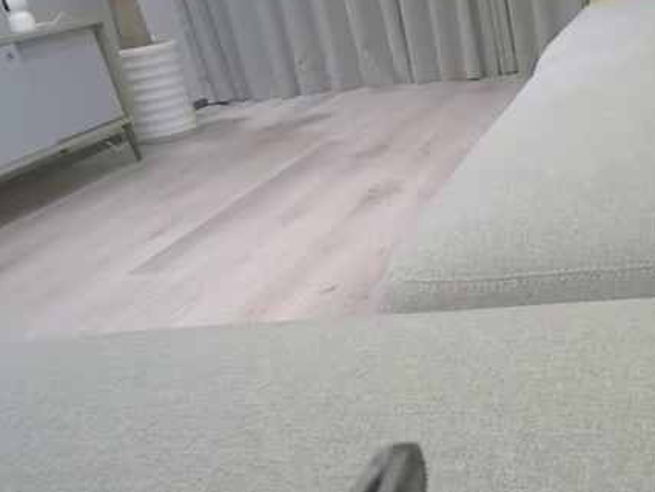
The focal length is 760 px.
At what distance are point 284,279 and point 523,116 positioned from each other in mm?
843

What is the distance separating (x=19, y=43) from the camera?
292.0 cm

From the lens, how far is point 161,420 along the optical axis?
41.3 cm

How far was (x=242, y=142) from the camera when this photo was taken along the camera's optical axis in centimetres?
336.4

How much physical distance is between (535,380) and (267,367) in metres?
0.162

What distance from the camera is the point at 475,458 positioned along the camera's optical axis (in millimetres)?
301

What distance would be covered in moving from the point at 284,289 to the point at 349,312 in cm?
23.0

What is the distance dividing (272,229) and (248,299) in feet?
1.551

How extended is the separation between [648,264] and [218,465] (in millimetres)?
374

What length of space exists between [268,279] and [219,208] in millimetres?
700

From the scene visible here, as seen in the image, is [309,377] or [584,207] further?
[584,207]

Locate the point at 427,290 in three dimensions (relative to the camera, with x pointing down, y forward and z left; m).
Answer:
(0.035, 0.649, -0.080)

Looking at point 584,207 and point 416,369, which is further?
point 584,207

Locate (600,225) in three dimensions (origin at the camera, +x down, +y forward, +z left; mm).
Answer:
(-23, 618, -221)

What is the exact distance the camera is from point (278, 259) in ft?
6.181

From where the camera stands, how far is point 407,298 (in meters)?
0.664

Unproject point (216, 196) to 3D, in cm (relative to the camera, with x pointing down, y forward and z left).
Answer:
(-13.7, 258.6, 31.6)

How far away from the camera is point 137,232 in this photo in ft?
7.801

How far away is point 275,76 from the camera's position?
168.42 inches

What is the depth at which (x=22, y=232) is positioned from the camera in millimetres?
2646
